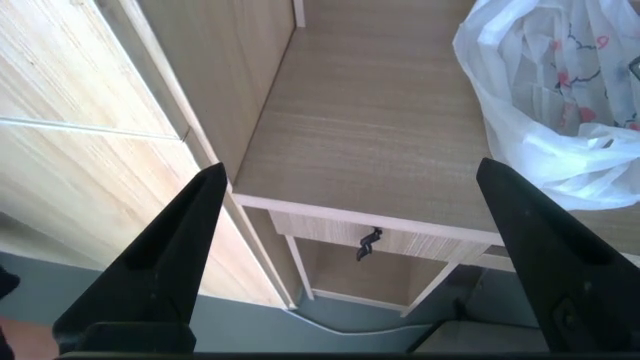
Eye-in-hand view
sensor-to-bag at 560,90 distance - 42.5 cm
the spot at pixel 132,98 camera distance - 24.1 cm
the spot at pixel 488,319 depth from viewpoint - 91.0 cm
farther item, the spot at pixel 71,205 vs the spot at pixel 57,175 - the spot at pixel 71,205
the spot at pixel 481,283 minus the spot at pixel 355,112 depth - 53.5 cm
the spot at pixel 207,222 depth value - 10.9 cm
